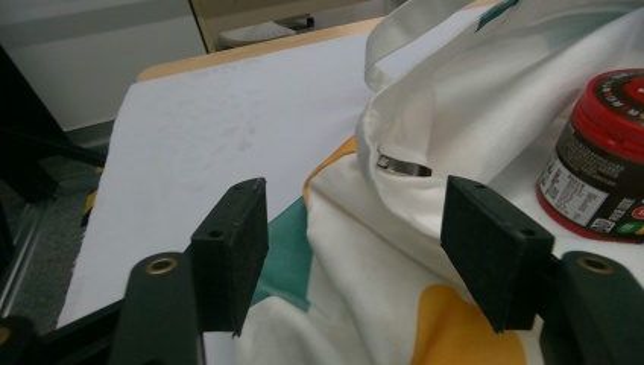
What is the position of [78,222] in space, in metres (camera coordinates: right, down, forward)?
(-0.783, 0.129, 1.049)

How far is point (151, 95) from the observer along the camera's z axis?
1.200 ft

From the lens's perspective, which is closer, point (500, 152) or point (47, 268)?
point (500, 152)

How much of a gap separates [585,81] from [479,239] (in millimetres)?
181

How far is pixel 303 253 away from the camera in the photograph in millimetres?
189

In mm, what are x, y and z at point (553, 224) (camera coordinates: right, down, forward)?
(137, 25, 194)

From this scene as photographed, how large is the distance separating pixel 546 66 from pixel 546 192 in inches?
2.99

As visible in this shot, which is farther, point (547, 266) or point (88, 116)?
point (88, 116)

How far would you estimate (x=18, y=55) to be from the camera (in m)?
1.117

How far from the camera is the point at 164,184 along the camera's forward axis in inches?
10.12

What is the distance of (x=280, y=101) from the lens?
32.8 centimetres

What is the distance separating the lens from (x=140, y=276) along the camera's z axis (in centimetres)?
6.2

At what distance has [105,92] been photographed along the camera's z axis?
1277 millimetres

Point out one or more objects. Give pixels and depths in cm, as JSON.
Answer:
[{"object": "red-lidded brown candy jar", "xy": [600, 160], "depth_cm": 15.7}, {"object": "cloth", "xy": [380, 251], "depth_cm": 15.7}]

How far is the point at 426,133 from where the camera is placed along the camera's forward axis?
0.616ft

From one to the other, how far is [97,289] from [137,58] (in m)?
1.300

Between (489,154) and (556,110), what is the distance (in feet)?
0.179

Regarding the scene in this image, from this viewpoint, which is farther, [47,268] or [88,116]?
[88,116]
